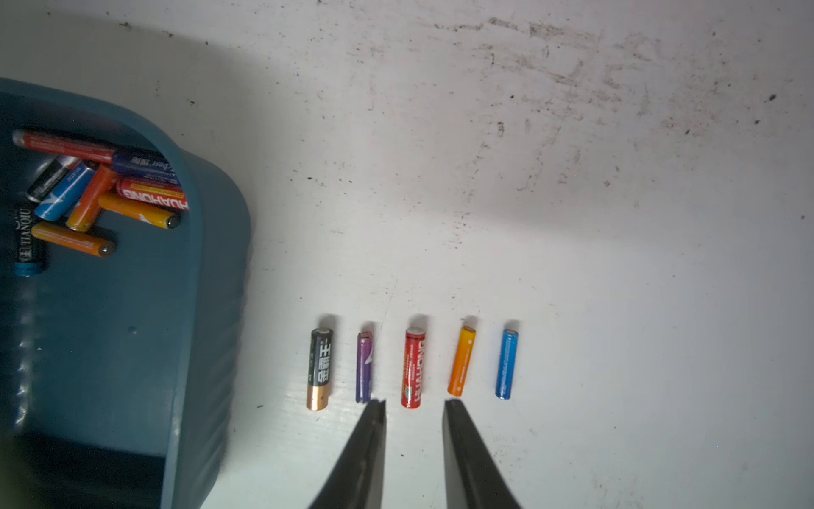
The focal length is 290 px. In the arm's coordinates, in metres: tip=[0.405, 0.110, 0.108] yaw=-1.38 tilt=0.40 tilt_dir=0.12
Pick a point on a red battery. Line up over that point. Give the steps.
Red battery: at (413, 343)
Where the gripper would land: (404, 323)
Offset right in the picture ≈ 0.005 m
Offset up in the picture ≈ -0.009 m
Picture right, in the arm's axes = (cos(yaw), sin(yaw)) = (cos(-1.38), sin(-1.38)) = (0.190, -0.982)
Picture up, in the arm's axes = (-sin(yaw), cos(yaw)) = (0.982, 0.190)
Move = offset right · picture right + offset up · picture up = 0.005 · (0.190, -0.982) + (-0.009) · (0.982, 0.190) = (-0.008, -0.007) m
Target = tip + move = (0.405, 0.110) + (-0.008, -0.007) = (0.397, 0.103) m
Length of the move = √((-0.008)² + (-0.007)²) = 0.011 m
Already lined up (within 0.02 m)? 0.011 < 0.02, so yes
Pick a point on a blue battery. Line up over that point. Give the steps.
Blue battery: at (510, 334)
Where the gripper would land: (404, 323)
Offset right in the picture ≈ 0.069 m
Offset up in the picture ≈ -0.005 m
Picture right, in the arm's axes = (cos(yaw), sin(yaw)) = (cos(-1.38), sin(-1.38)) = (0.190, -0.982)
Picture up, in the arm's axes = (-sin(yaw), cos(yaw)) = (0.982, 0.190)
Move = offset right · picture right + offset up · picture up = 0.069 · (0.190, -0.982) + (-0.005) · (0.982, 0.190) = (0.008, -0.069) m
Target = tip + move = (0.405, 0.110) + (0.008, -0.069) = (0.413, 0.041) m
Length of the move = √(0.008² + (-0.069)²) = 0.069 m
Already lined up (within 0.02 m)? 0.069 ≥ 0.02, so no
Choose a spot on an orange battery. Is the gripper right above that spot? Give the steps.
Orange battery: at (134, 209)
Where the gripper would land: (404, 323)
Offset right in the picture ≈ -0.165 m
Offset up in the picture ≈ 0.069 m
Picture right, in the arm's axes = (cos(yaw), sin(yaw)) = (cos(-1.38), sin(-1.38)) = (0.190, -0.982)
Picture up, in the arm's axes = (-sin(yaw), cos(yaw)) = (0.982, 0.190)
Move = offset right · picture right + offset up · picture up = -0.165 · (0.190, -0.982) + 0.069 · (0.982, 0.190) = (0.036, 0.175) m
Target = tip + move = (0.405, 0.110) + (0.036, 0.175) = (0.441, 0.285) m
Length of the move = √(0.036² + 0.175²) = 0.179 m
Lined up (within 0.02 m)? 0.179 ≥ 0.02, so no
